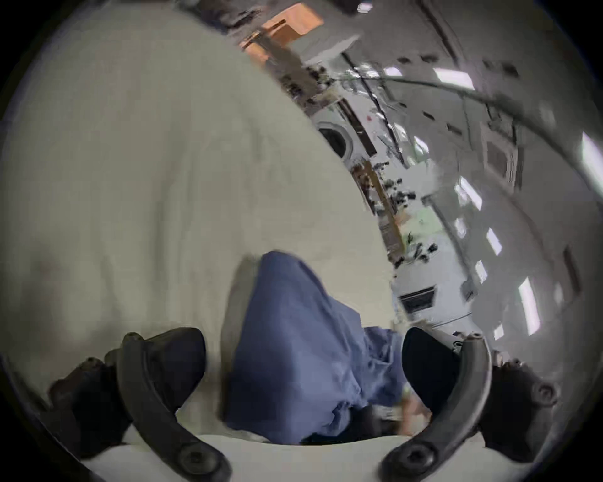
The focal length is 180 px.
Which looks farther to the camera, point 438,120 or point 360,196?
point 438,120

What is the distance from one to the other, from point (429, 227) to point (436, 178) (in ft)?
8.815

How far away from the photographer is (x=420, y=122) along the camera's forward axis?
5897 millimetres

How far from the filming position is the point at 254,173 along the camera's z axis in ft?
0.711

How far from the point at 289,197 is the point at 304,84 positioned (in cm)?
140.0

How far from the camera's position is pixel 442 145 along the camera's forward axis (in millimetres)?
5059

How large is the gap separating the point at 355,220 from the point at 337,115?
3.317 ft

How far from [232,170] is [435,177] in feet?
25.184

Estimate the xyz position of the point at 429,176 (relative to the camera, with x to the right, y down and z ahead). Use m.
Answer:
(4.845, -2.461, 5.378)

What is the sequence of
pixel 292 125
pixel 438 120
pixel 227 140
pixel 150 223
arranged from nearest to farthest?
pixel 150 223, pixel 227 140, pixel 292 125, pixel 438 120

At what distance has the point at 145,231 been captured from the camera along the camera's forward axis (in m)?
0.086

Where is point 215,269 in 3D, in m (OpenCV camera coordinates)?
(-0.067, 0.022, 0.129)

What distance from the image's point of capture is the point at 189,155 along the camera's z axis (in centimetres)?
13.6

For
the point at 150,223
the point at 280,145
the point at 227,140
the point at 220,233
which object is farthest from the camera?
the point at 280,145

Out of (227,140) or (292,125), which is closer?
(227,140)

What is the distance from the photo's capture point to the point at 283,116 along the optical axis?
0.444 m

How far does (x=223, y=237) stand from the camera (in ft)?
0.471

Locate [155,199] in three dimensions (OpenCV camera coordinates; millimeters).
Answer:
(-105, -30, 98)

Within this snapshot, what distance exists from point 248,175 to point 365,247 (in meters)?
0.538

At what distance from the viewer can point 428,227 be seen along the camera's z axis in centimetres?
439.4

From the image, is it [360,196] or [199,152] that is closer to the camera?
[199,152]

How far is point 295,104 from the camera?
0.755 metres

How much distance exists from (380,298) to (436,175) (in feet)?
23.851
